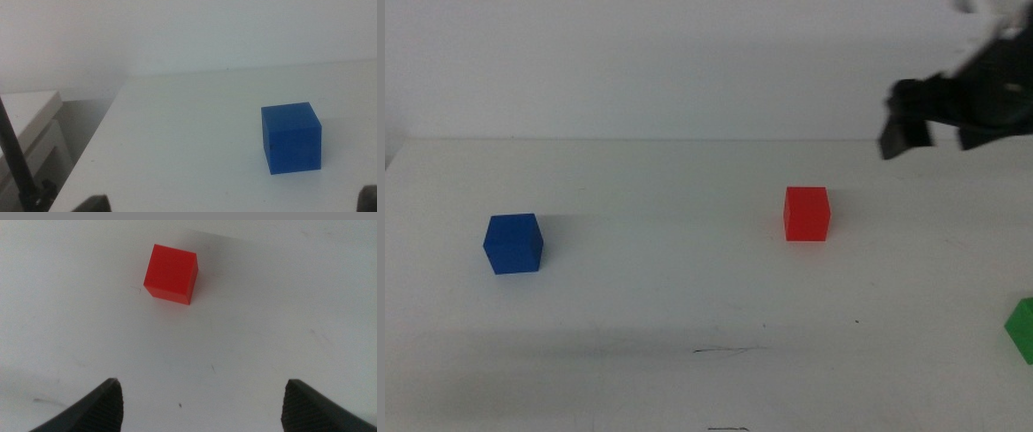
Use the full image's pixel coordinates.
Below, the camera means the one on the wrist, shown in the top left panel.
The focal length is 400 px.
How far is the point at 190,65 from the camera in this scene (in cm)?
65.4

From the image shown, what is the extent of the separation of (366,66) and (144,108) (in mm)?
336

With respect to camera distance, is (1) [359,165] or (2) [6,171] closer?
(1) [359,165]

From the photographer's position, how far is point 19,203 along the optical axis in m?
0.54

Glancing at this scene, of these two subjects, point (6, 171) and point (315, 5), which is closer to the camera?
point (6, 171)

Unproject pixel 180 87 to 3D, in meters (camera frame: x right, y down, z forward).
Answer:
(-0.013, -0.028, 0.623)

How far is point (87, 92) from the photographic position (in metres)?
0.71

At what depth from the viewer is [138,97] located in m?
0.61

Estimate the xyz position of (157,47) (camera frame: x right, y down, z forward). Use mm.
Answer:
(-49, -93, 648)

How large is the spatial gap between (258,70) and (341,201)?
328mm

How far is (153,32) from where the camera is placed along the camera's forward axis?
2.088 ft

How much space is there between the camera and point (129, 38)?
64.7 centimetres

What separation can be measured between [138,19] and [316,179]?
38.2 cm

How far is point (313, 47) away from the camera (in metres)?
0.61

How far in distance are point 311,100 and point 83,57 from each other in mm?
373

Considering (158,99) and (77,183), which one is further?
(158,99)

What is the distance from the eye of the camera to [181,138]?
48.5cm
